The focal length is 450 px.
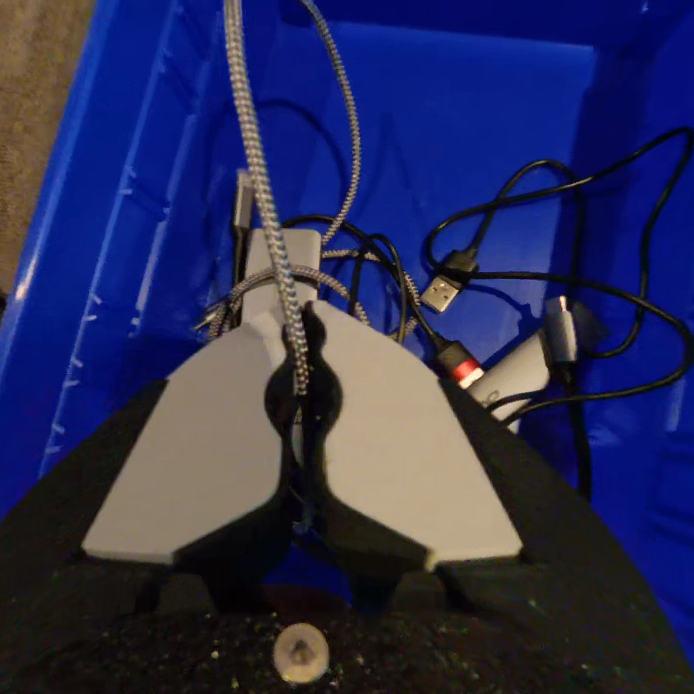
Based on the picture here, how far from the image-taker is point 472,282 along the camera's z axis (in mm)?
219

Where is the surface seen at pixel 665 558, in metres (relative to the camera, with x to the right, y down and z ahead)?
(0.095, 0.064, 0.148)

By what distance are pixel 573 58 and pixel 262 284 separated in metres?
0.183

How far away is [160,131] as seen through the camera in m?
0.166

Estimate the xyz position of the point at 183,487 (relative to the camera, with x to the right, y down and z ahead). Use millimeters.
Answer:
(-27, 23, 71)

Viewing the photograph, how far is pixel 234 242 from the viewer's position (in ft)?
0.716

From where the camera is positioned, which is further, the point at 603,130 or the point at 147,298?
the point at 603,130

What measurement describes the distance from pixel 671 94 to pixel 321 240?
6.17 inches

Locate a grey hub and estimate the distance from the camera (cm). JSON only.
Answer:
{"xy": [303, 251], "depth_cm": 19.8}

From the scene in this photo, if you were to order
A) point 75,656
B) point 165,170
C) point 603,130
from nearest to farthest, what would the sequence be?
point 75,656
point 165,170
point 603,130

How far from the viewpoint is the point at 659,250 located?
0.606ft

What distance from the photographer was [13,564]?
0.058m

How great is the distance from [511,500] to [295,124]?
21.7 cm

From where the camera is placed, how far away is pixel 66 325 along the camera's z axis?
0.468ft

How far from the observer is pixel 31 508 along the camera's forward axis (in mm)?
65

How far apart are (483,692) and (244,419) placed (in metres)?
0.055

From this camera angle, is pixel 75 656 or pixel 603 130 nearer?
pixel 75 656

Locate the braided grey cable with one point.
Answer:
[255,157]

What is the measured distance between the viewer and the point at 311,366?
118mm
